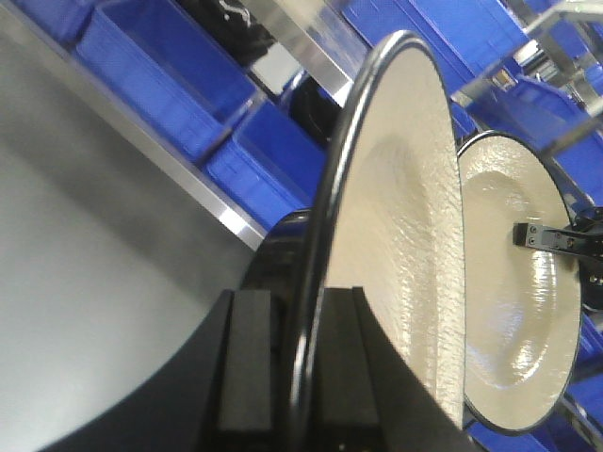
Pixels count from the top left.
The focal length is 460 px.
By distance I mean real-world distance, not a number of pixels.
Q: Now find how far pixel (60,155) is from pixel (113,287).
A: 0.46 meters.
Q: distance from camera to pixel (113,287)?
A: 1.30 meters.
Q: what is distance of pixel (60,155) to the camera
A: 1.44 meters.
Q: How far back from the lens is pixel (80,284)?
A: 1.24 meters.
Q: I need to know which of pixel (382,257) and pixel (74,152) is farther from the camera.
A: Pixel (74,152).
Q: Compare the depth of pixel (228,280) and pixel (466,61); which is closer to the camera?
A: Pixel (466,61).
Q: Now find how far pixel (74,152) is from pixel (80,284).
A: 0.47 meters.
